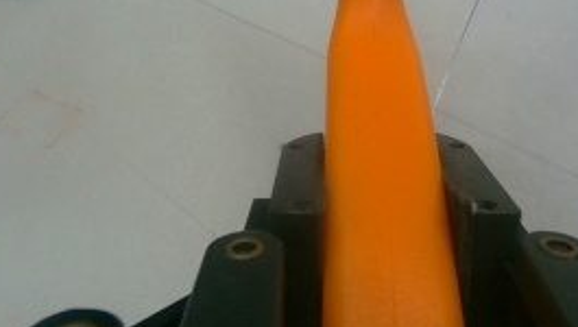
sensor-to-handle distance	87 mm
